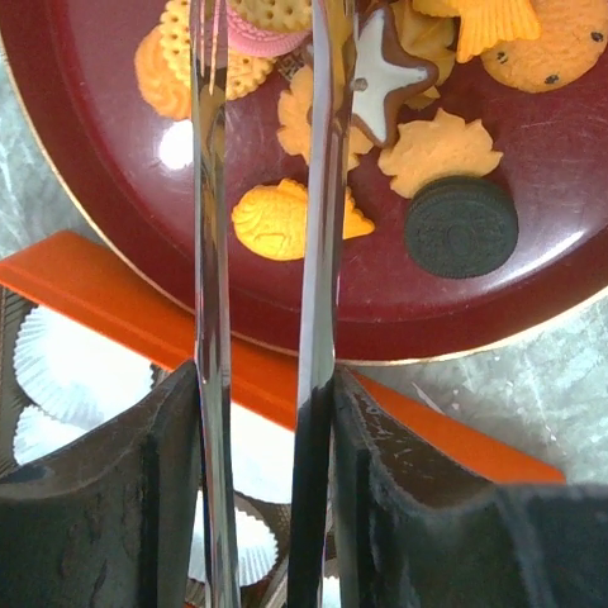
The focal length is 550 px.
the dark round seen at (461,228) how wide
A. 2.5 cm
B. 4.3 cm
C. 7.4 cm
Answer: B.
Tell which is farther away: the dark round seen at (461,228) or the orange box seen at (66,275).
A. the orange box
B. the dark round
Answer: A.
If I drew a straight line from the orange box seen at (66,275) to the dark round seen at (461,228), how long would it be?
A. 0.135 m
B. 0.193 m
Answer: B.
